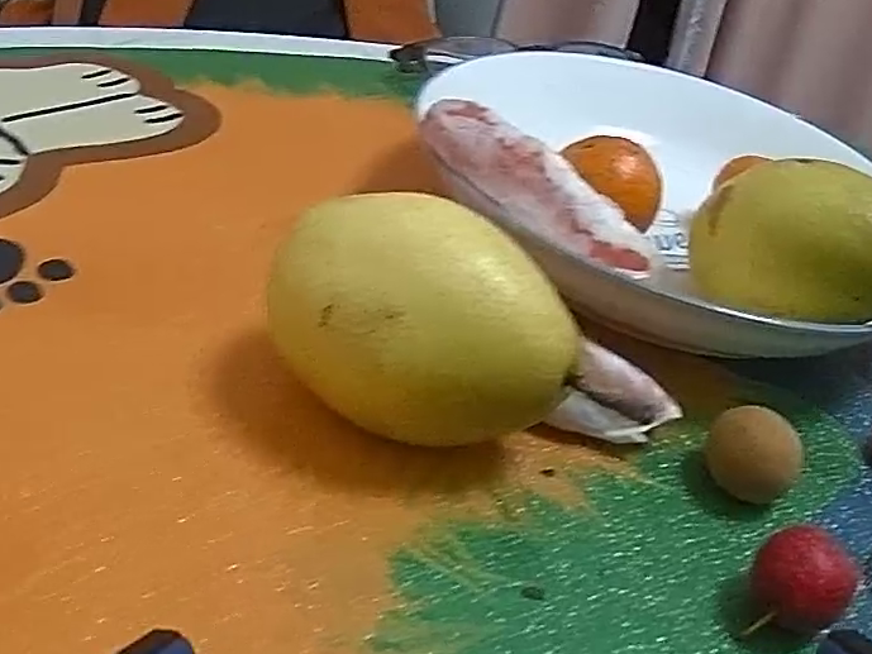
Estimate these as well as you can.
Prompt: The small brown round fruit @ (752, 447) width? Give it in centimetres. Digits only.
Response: 2.8

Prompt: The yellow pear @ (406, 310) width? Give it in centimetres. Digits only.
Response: 7.7

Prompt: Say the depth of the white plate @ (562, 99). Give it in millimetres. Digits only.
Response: 389

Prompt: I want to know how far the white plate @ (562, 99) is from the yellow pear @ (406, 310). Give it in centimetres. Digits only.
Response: 21.6

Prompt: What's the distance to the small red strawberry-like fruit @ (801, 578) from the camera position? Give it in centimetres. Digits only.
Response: 20.9

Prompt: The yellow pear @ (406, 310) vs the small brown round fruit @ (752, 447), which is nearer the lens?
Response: yellow pear

